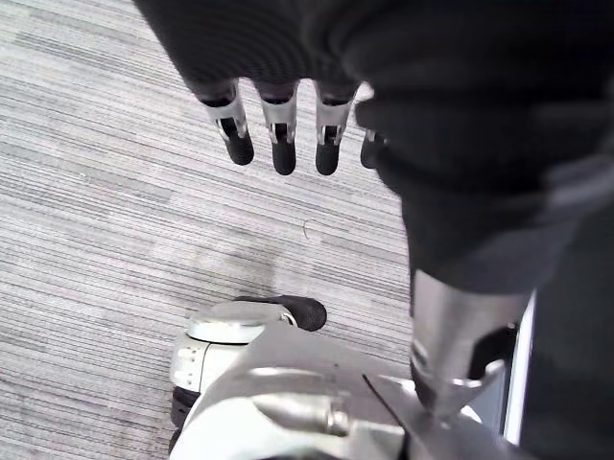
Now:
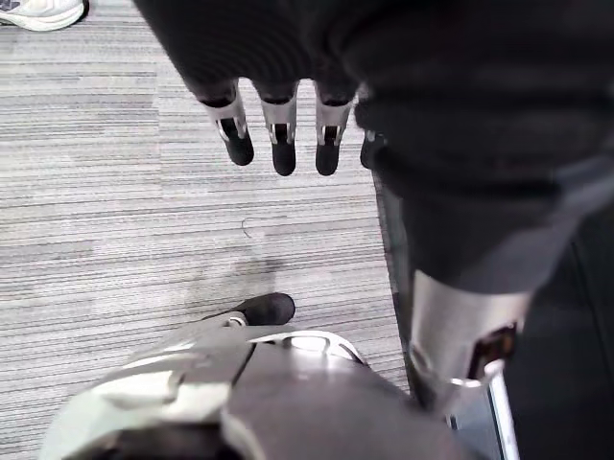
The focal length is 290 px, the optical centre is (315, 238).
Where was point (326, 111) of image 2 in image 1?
on the gripper
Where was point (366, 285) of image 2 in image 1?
[400, 325]
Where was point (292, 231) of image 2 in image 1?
[348, 247]
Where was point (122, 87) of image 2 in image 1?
hidden
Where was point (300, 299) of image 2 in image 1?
[333, 314]
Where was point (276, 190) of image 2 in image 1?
[347, 203]
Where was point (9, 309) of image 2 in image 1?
[82, 224]
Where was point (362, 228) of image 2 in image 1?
hidden
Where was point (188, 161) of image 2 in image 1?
hidden
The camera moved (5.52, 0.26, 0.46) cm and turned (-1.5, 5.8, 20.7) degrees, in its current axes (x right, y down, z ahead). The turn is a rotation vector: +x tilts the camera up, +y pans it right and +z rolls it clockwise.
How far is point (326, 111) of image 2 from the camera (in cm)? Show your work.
Match in image 1: it moves with the camera, so can't triangulate
Estimated depth ≈ 14.6 cm
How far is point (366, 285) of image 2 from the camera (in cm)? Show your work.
Match in image 1: (400, 325)
Lens distortion: small
Corrected for the turn = (400, 325) rotated by (1.5, -5.8, -20.7) degrees = (392, 285)
Disparity in x = 392 − 366 = 26 px
Pixels from centre = 392 − 315 = 77 px
Depth = (focal length × move right − pixels from centre × move ahead) / disparity = (290 × 5.52 − 77 × 0.46) / 26 = (1600.8 − 35.42) / 26 = 1565.38 / 26 = 60.2 cm
